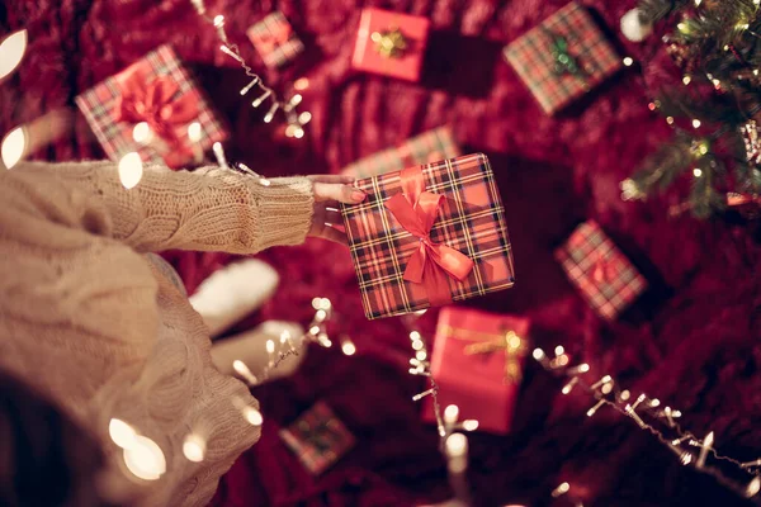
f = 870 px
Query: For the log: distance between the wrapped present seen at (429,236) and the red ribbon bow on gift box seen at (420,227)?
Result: 1.7 centimetres
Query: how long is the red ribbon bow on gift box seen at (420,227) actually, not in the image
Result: 17.1 centimetres
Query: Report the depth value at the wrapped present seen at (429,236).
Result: 106.5 centimetres
